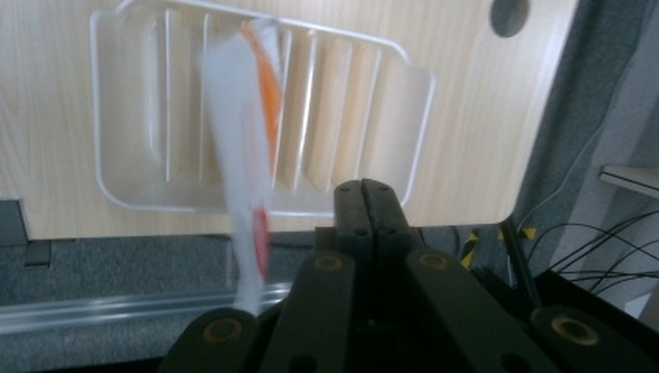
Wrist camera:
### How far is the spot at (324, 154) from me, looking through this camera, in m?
0.363 meters

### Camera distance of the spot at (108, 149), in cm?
29.7 centimeters

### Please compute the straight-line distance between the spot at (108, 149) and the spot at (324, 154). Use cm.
20.2 centimeters

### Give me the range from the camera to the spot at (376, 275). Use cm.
8.2 centimeters

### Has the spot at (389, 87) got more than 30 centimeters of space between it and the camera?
yes

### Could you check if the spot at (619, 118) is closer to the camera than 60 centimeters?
no

